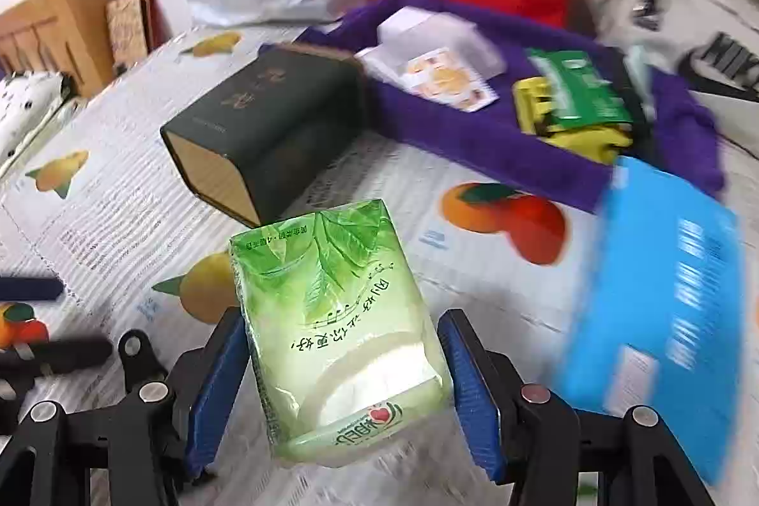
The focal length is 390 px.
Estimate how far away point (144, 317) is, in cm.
20.3
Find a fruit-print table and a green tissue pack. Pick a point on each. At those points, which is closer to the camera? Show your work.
Fruit-print table: pixel (465, 292), depth ~ 19.9 cm
Green tissue pack: pixel (337, 324), depth ~ 10.6 cm
Compare the depths: 10.6 < 19.9
Answer: green tissue pack
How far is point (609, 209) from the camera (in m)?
0.169
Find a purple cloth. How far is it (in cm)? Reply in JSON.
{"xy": [465, 139], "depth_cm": 24.5}
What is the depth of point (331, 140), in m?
0.257
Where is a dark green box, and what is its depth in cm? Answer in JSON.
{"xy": [273, 126], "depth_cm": 21.0}
